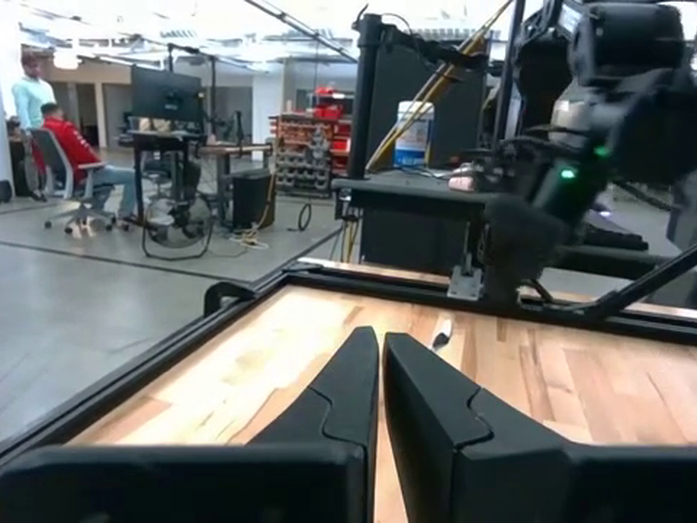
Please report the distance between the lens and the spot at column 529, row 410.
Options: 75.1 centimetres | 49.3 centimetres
49.3 centimetres
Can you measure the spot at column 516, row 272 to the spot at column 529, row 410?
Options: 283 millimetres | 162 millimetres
162 millimetres
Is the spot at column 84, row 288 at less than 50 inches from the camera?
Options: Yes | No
No
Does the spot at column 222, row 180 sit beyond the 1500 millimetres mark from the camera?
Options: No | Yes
Yes
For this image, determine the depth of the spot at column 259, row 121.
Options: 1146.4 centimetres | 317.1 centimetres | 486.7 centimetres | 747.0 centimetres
486.7 centimetres
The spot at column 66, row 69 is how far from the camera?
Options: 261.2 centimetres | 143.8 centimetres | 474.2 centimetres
474.2 centimetres
